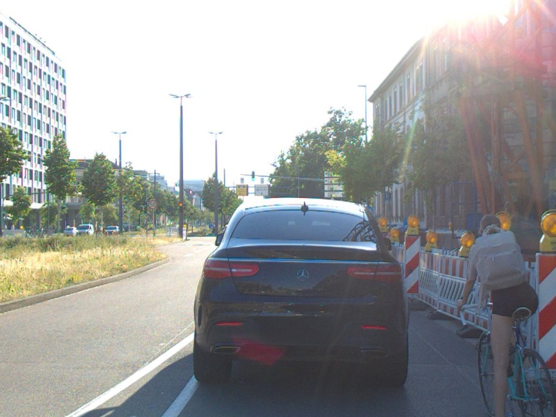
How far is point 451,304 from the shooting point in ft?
42.0

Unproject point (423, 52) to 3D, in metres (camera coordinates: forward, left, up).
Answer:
(52.05, -9.23, 9.42)

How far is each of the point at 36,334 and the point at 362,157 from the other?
33623 millimetres

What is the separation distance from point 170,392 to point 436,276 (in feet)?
26.4

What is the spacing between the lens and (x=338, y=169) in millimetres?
61750

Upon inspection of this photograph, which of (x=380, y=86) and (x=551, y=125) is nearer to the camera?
(x=551, y=125)

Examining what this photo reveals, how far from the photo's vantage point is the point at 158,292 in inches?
699

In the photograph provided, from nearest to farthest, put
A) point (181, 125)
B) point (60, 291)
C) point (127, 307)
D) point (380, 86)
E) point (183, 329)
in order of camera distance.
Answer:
point (183, 329)
point (127, 307)
point (60, 291)
point (380, 86)
point (181, 125)

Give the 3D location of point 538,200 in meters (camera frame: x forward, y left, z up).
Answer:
(14.98, -4.80, 0.14)

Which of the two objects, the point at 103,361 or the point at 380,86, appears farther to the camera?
the point at 380,86

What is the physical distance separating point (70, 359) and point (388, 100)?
5905 centimetres

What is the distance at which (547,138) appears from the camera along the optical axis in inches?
666

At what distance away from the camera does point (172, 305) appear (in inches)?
592

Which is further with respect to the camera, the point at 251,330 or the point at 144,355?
the point at 144,355

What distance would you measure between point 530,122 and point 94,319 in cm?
817

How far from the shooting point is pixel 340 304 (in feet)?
22.8

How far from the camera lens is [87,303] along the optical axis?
50.1 feet

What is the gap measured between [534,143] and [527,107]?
33.6 inches

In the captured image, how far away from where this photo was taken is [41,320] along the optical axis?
41.5ft

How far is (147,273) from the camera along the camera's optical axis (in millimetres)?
23647

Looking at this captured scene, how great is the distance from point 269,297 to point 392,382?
149 cm

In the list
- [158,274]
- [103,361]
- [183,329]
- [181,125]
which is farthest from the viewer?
[181,125]

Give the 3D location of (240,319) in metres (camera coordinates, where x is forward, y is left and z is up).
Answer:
(7.01, 0.32, -0.89)
